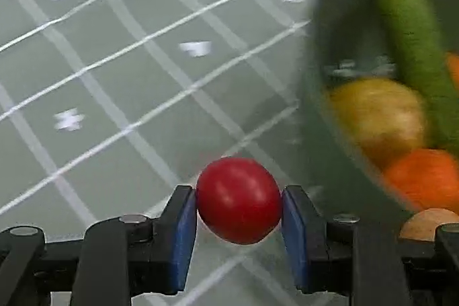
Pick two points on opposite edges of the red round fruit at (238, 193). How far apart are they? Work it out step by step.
Physical size ~ 2.7 cm
Edges: (238, 158), (238, 243)
Size in the image = 243 - 158 = 85 px
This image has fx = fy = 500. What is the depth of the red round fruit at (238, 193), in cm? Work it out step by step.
Depth = focal length * physical size / size in the image = 500 * 2.7 / 85 = 15.9 cm
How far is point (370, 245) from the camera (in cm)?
9.5
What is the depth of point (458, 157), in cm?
27.5
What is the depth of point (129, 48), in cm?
31.2
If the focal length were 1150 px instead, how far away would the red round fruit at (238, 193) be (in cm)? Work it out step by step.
Depth = focal length * physical size / size in the image = 1150 * 2.7 / 85 = 36.5 cm
